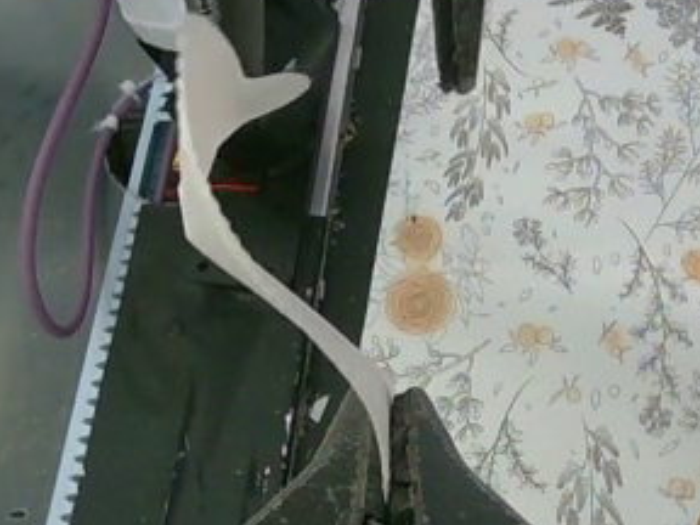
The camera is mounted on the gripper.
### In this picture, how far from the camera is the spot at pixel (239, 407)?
53.9 centimeters.

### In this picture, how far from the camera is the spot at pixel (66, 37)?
65.8 centimeters.

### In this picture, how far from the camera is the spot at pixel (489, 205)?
57.1 centimeters.

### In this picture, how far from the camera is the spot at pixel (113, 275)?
58.2 centimeters.

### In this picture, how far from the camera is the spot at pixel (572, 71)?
59.9 centimeters.

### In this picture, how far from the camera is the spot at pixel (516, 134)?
58.7 centimeters.

